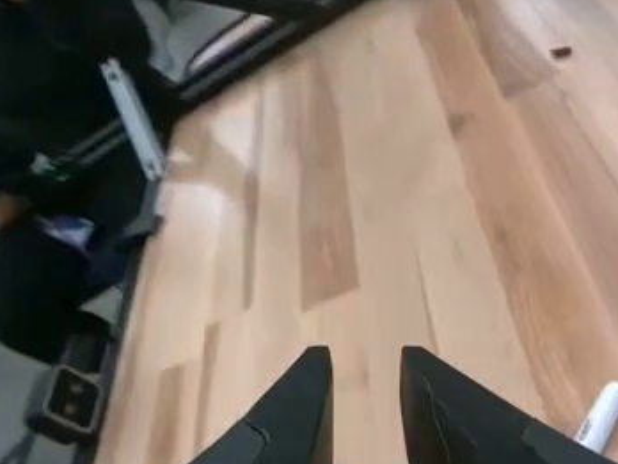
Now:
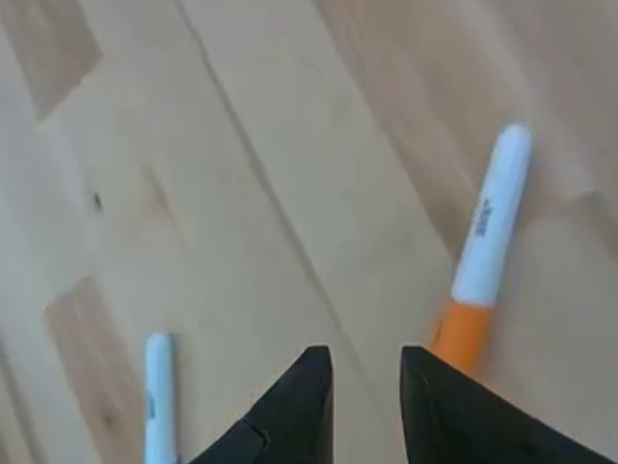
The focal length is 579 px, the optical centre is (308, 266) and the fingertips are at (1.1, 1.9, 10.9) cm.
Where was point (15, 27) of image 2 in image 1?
[307, 259]
